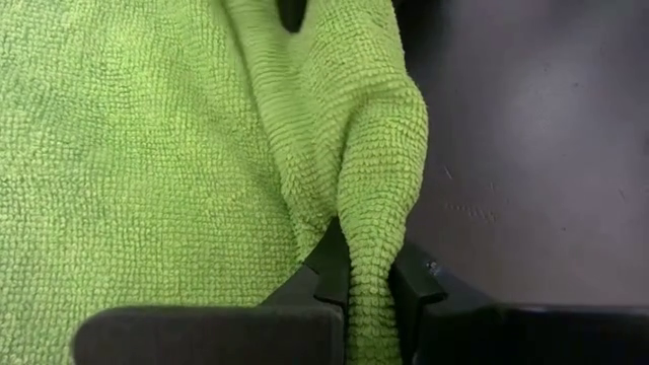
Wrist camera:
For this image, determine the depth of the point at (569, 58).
15.0 cm
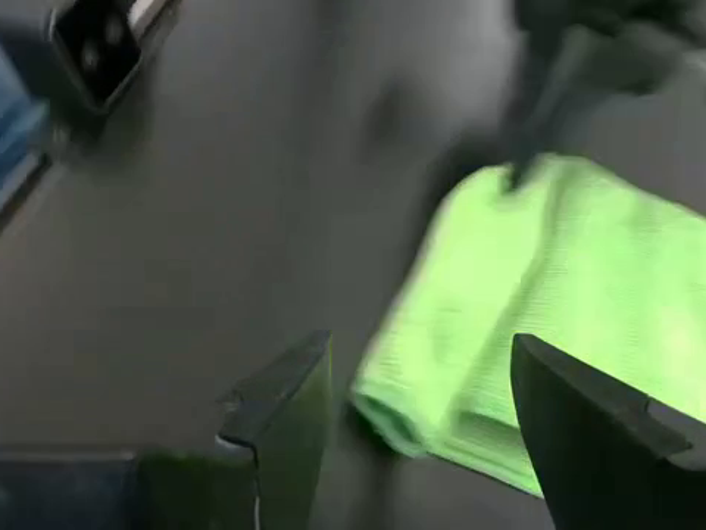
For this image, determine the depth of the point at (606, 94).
19.4 cm
